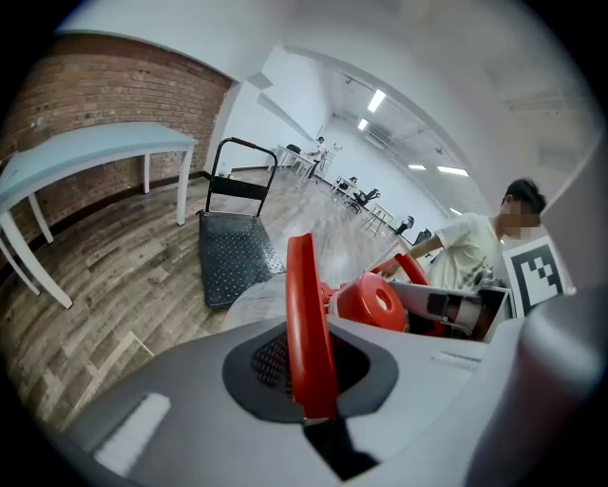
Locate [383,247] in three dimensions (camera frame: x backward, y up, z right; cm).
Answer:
(-352.4, -13.1, 214.9)

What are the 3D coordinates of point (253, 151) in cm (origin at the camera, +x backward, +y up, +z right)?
(-253.3, 185.2, -100.4)

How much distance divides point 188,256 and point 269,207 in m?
1.345

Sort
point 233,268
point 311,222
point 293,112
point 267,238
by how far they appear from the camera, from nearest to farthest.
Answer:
point 233,268
point 267,238
point 311,222
point 293,112

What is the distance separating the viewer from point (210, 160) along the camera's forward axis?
1647mm

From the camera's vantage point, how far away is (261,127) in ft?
7.361

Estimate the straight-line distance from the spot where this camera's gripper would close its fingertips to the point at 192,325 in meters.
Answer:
0.921

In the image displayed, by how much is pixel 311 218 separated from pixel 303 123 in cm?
320.1

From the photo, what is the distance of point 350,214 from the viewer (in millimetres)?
4195

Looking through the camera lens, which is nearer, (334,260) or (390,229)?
(334,260)

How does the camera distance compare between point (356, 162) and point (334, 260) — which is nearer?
point (334, 260)

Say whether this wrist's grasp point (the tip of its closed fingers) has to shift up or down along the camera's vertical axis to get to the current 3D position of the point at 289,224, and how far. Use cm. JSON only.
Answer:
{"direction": "up", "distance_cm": 30.2}

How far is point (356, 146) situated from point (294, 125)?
3552 millimetres

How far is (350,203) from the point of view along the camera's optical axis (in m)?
5.069

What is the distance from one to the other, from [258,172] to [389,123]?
15.454 ft

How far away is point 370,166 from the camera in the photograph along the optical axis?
5613 millimetres

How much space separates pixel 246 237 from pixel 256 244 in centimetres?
11.0

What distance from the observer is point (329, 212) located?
128.31 inches

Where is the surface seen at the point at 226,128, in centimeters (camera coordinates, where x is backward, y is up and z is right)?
(-143.3, 147.9, -98.6)

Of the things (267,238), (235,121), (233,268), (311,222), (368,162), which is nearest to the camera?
(233,268)

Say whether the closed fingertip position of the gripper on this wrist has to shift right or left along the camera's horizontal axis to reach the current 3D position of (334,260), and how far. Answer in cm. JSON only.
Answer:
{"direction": "right", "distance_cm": 42.2}

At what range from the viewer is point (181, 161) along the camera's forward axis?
74.2 centimetres

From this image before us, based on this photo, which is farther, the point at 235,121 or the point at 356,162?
the point at 356,162

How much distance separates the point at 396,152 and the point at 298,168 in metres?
4.268

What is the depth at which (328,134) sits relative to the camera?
5.467 metres

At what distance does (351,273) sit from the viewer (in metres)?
1.844

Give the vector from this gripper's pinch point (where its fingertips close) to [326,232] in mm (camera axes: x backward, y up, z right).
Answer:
(-2277, 228, 390)
